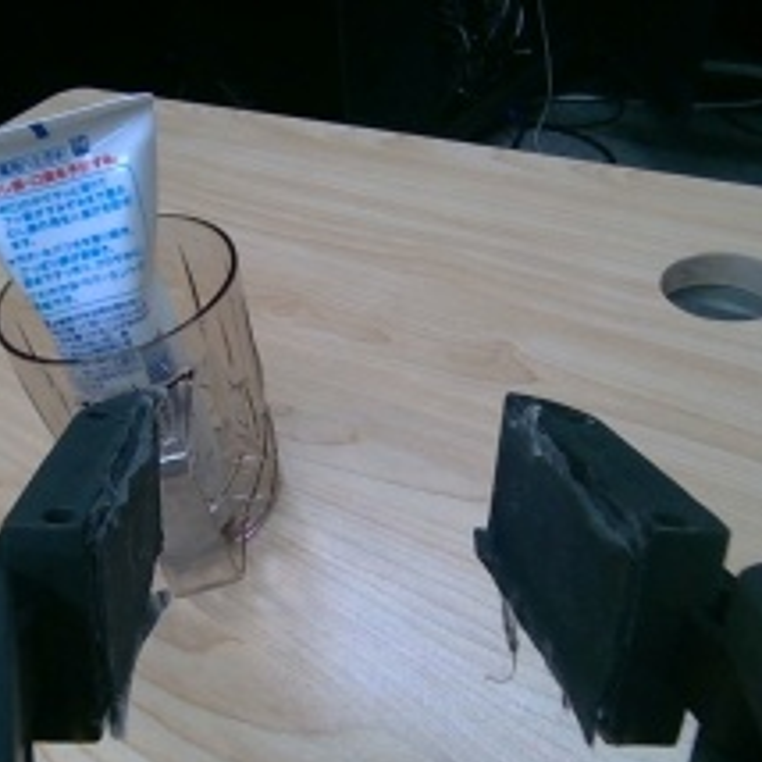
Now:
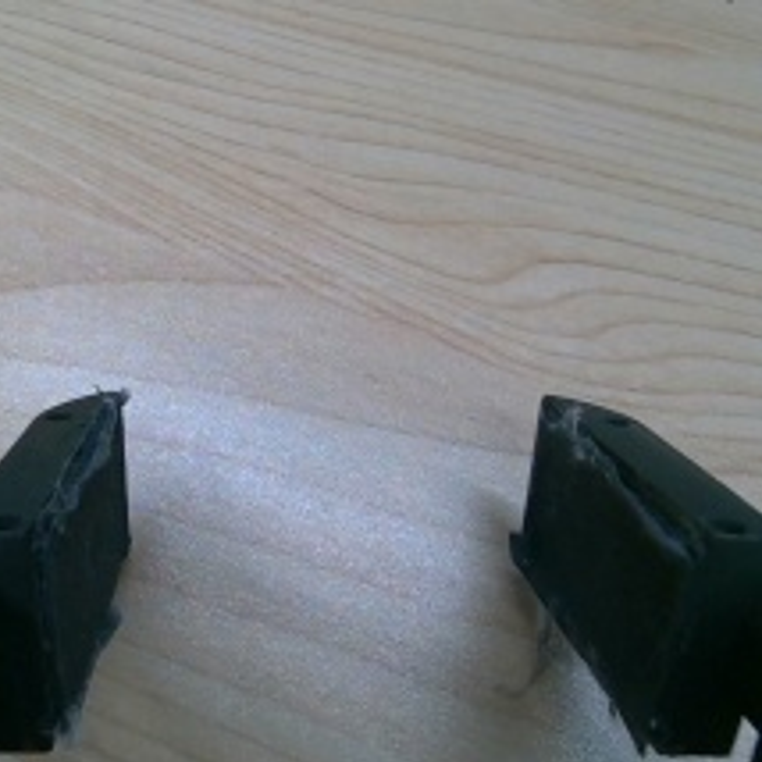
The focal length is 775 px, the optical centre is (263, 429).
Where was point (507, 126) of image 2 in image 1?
hidden
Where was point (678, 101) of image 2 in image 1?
out of view
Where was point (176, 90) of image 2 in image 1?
[488, 656]
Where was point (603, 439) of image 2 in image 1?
on the gripper
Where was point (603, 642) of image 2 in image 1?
on the gripper
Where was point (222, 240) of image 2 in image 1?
out of view
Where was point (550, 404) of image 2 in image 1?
on the gripper
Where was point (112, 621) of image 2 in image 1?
on the gripper
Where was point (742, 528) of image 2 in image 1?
on the gripper
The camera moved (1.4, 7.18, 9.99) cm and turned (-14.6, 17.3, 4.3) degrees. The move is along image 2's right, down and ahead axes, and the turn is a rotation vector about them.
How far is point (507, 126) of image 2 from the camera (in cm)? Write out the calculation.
Same point in image 1: hidden, so can't triangulate
Depth by eye: about 15.1 cm
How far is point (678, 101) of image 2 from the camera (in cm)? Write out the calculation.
Same point in image 1: out of view, so can't triangulate
Depth by eye: about 15.5 cm
